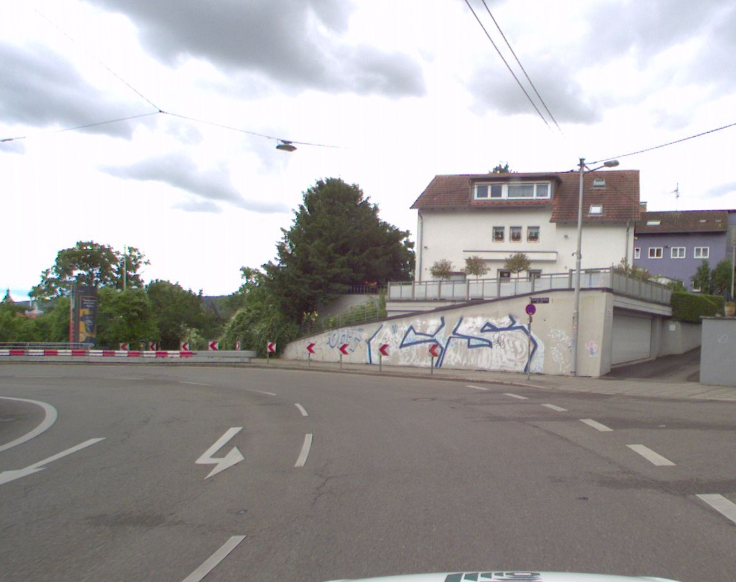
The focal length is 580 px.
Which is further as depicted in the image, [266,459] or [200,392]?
[200,392]

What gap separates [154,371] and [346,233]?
13681mm

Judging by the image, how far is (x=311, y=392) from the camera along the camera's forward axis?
1994 cm

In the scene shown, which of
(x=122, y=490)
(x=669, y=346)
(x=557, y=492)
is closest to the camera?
(x=557, y=492)

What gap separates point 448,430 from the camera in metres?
10.6

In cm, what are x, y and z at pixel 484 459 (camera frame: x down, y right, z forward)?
(223, 158, 757)

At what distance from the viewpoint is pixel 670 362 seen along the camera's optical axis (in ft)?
81.3

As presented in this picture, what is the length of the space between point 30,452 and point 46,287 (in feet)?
160

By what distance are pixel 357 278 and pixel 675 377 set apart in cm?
2378

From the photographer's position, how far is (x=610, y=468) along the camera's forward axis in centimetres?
654

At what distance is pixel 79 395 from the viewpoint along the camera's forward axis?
24.0 meters

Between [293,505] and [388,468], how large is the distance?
190cm

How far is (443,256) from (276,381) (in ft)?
48.3

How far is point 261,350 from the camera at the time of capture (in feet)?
129

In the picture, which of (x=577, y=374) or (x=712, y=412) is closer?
(x=712, y=412)

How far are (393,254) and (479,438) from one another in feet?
109

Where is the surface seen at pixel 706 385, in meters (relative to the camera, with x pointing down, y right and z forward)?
(2.95, 10.98, 17.04)

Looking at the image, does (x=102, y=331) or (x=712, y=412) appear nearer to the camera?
(x=712, y=412)

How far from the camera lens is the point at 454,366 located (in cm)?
2682

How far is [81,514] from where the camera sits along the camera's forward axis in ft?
20.7

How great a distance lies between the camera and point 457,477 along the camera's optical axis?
6714 mm

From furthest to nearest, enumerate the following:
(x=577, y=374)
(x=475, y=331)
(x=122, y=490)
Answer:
(x=475, y=331)
(x=577, y=374)
(x=122, y=490)

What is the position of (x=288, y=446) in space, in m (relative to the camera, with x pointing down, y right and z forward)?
(2.50, -1.21, 9.74)
